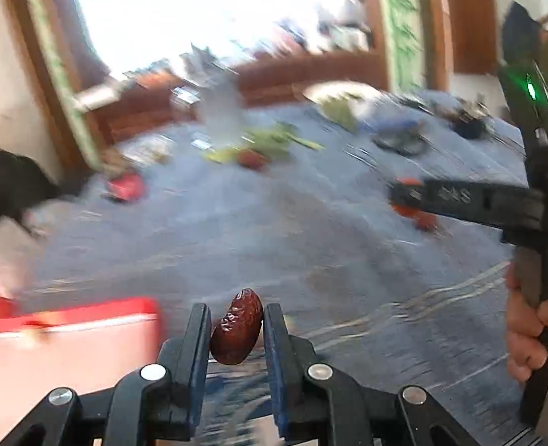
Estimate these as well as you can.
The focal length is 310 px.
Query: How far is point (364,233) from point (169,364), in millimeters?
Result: 276 millimeters
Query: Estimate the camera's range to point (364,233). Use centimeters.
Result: 32.2 centimeters
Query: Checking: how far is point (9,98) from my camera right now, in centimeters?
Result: 105.8 centimeters
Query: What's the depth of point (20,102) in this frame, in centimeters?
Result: 112.8 centimeters
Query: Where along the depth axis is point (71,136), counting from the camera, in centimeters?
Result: 128.1 centimeters
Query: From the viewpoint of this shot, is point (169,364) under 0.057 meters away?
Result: nope
